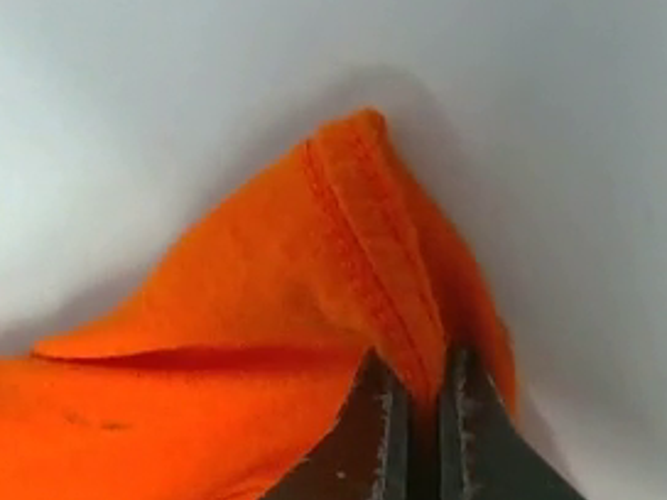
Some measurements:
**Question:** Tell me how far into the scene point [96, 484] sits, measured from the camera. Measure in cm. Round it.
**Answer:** 21 cm

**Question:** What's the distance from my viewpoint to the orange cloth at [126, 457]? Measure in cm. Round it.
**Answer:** 20 cm

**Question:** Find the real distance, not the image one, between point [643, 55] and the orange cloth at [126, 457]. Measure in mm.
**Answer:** 134 mm

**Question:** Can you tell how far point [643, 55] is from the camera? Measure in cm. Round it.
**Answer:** 14 cm

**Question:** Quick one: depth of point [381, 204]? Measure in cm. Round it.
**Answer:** 17 cm

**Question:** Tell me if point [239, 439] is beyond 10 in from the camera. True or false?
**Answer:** False

